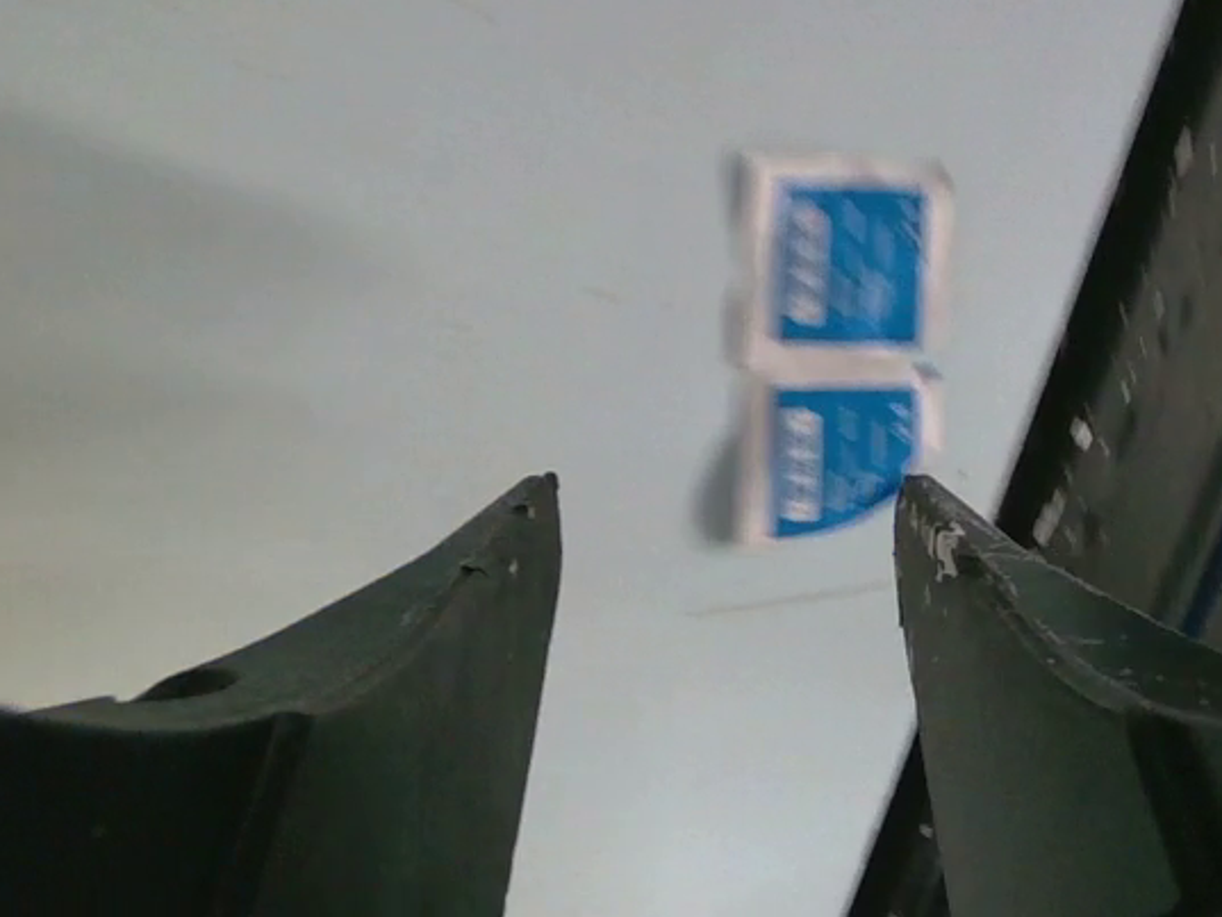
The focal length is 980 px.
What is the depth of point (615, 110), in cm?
21.7
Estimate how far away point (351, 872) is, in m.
0.065
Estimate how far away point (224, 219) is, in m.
0.205
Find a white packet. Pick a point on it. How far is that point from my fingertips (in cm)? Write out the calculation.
Where the fingertips would meet: pixel (724, 500), depth ~ 14.9 cm
White packet: pixel (845, 215), depth ~ 23.4 cm
Forward = object depth - fingertip depth = 23.4 - 14.9 = 8.5 cm
Right of the fingertips ~ 2.8 cm
Down from the fingertips ~ -5.7 cm
Straight-line distance = sqrt(forward**2 + right**2 + down**2) = sqrt(8.5**2 + 2.8**2 + (-5.7)**2) = 10.6 cm
